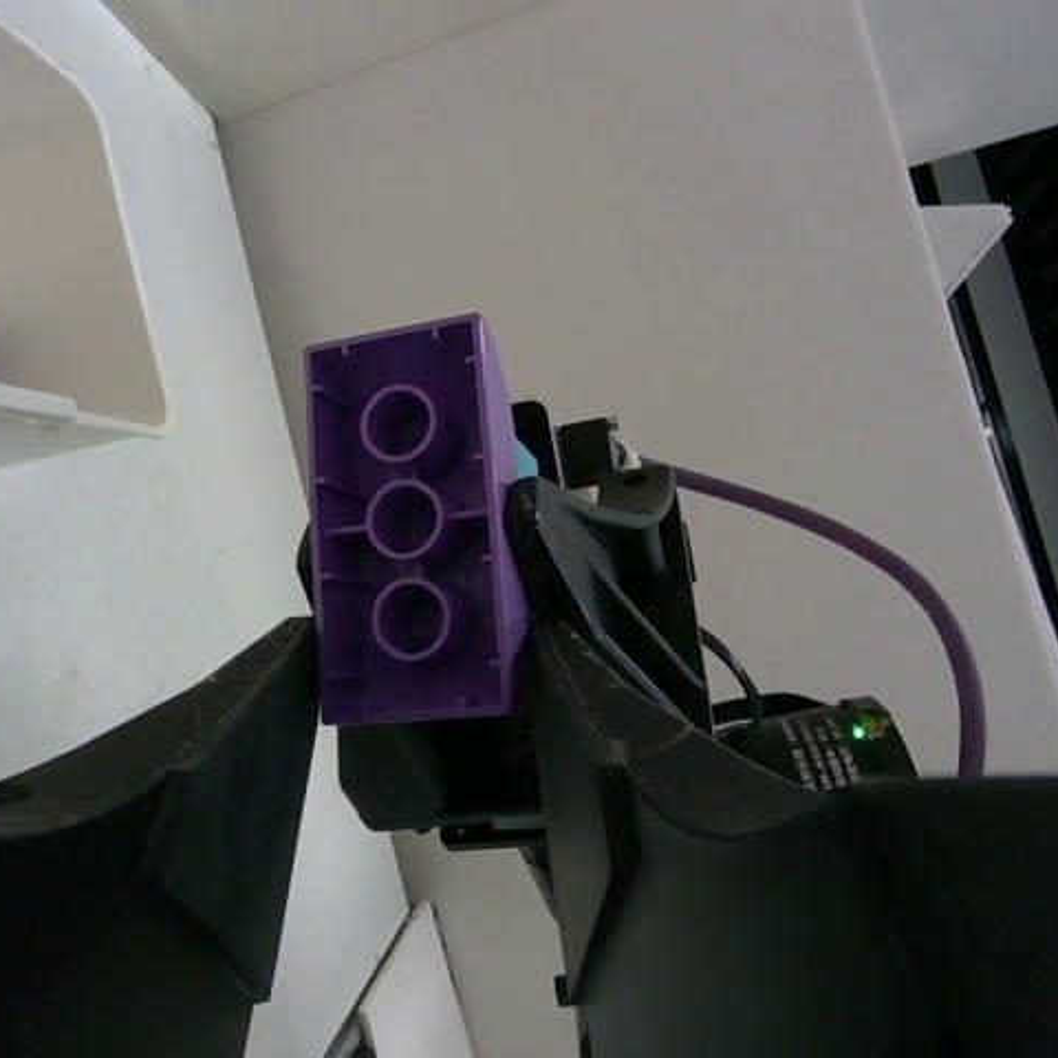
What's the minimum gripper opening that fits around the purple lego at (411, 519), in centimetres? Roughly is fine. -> The purple lego at (411, 519): about 3 centimetres.
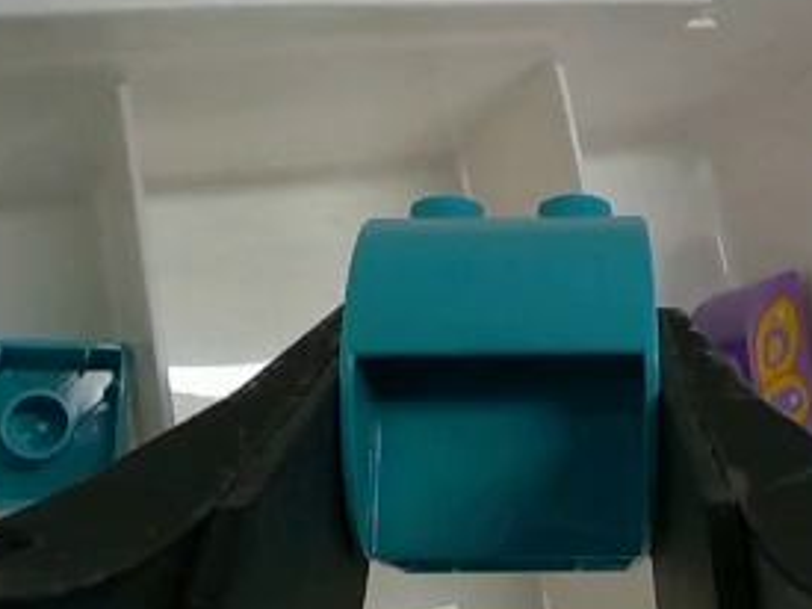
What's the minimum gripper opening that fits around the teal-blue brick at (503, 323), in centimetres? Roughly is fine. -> The teal-blue brick at (503, 323): about 3 centimetres.
